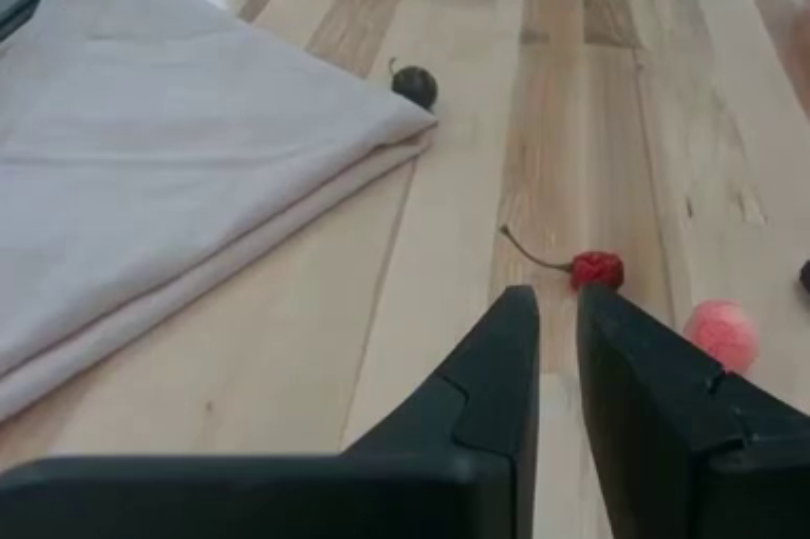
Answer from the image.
(1) Along the direction of approach, how far does the stem at pixel 504,229 lie ahead of the tips?
Options: 37 cm | 73 cm | 19 cm
Solution: 19 cm
(2) Looking at the image, does the beige cloth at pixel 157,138 sit to the right of the end effector?
Options: No | Yes
Solution: No
(3) In the direction the gripper is pointing, how far off is the beige cloth?
Options: 41 cm | 129 cm | 73 cm | 23 cm
Solution: 23 cm
